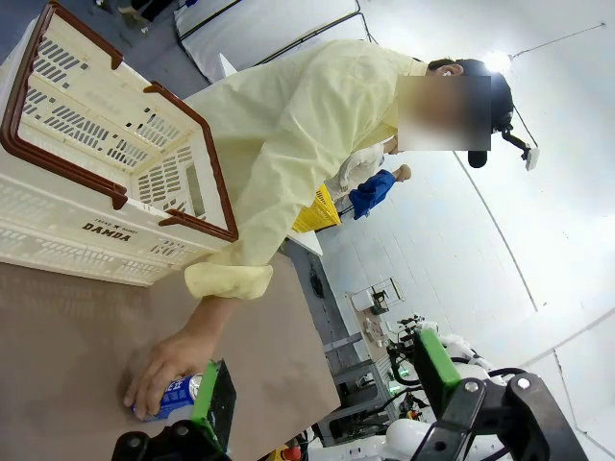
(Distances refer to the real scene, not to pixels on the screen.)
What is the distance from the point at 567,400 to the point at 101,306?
4.808 meters

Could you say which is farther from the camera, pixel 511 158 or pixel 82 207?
pixel 511 158

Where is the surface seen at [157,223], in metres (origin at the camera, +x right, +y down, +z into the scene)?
(-0.183, -0.016, 0.394)

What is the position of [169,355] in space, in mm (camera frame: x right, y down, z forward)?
(-198, 170, 451)

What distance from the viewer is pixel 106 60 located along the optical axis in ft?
1.274

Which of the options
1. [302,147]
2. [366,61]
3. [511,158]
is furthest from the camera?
[511,158]

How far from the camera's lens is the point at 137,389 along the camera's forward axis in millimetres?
418

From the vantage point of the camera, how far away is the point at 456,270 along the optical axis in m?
4.093

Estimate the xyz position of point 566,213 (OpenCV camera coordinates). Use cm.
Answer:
(330.8, -29.7, 359.5)

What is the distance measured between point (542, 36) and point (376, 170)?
4.046 metres

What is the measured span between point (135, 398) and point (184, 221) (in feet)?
0.854

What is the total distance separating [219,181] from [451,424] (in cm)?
53.5

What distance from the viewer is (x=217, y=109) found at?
802 millimetres

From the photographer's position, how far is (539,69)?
3980 mm

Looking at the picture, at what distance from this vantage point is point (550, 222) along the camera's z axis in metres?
3.679

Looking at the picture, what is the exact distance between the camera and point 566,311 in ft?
11.078

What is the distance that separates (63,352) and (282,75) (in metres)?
0.719

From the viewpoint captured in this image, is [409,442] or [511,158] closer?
[409,442]

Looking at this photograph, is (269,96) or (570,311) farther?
(570,311)

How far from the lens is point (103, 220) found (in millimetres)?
345

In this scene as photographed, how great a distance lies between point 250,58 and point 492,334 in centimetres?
457.9

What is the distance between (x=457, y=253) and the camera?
162.90 inches

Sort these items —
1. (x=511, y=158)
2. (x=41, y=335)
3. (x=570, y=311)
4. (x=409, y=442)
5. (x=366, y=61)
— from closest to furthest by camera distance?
1. (x=41, y=335)
2. (x=366, y=61)
3. (x=409, y=442)
4. (x=570, y=311)
5. (x=511, y=158)
